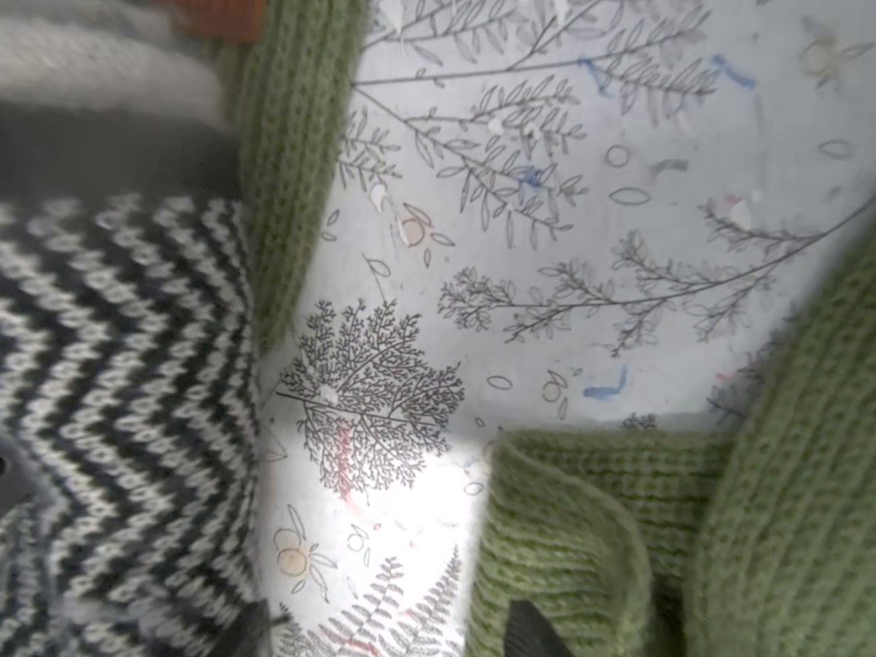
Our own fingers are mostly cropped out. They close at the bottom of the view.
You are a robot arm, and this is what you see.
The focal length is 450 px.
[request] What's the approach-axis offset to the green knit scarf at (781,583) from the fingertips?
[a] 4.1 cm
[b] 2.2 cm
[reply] b
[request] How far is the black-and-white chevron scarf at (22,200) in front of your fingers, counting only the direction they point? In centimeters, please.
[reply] 1.7 cm
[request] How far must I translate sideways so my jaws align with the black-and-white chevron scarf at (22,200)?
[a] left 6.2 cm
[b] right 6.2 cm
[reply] a
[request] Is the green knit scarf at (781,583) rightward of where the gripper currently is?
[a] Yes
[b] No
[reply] a
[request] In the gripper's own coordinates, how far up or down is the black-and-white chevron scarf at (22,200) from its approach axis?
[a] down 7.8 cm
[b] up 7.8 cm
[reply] b
